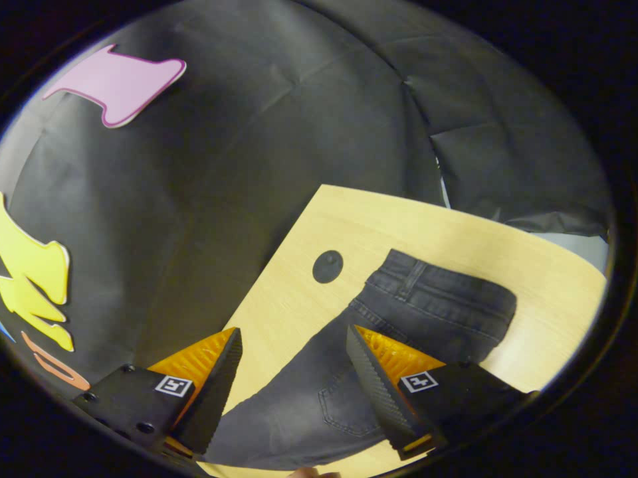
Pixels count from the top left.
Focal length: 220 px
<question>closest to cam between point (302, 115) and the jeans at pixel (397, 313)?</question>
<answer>jeans at pixel (397, 313)</answer>
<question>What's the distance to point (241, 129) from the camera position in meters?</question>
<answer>0.34</answer>
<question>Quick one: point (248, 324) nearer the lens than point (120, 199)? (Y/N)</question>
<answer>N</answer>
